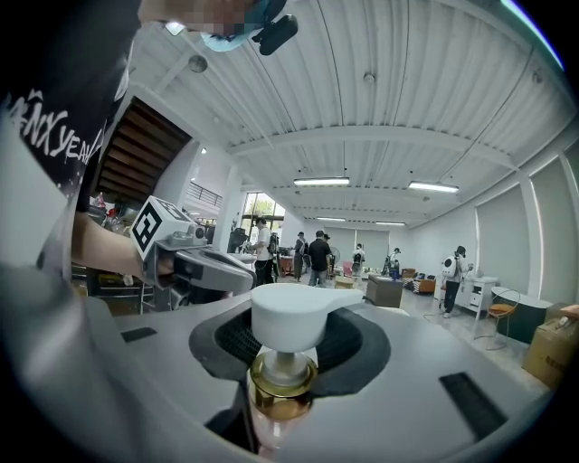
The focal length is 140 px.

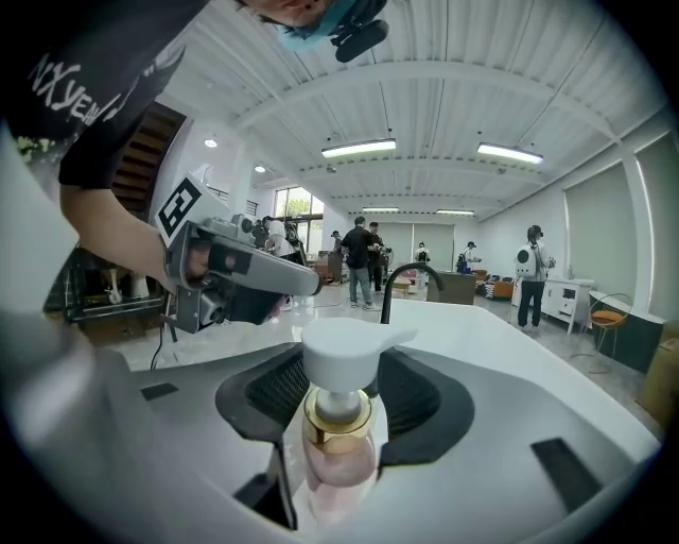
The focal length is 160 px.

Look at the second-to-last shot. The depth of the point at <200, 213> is 28.0 ft.
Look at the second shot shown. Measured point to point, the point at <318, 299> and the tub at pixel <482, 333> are 9.8 ft apart.
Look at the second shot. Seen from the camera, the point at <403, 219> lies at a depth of 16.0 ft.
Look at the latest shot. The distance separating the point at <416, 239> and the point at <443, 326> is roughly 14.8 ft.
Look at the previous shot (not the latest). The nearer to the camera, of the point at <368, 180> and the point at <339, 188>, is the point at <368, 180>.
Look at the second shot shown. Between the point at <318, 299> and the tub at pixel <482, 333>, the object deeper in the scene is the point at <318, 299>.
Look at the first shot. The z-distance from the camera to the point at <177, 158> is 7.5 ft.
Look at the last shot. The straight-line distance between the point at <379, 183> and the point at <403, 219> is 4.9 ft.
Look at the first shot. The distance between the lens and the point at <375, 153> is 6.9 ft.
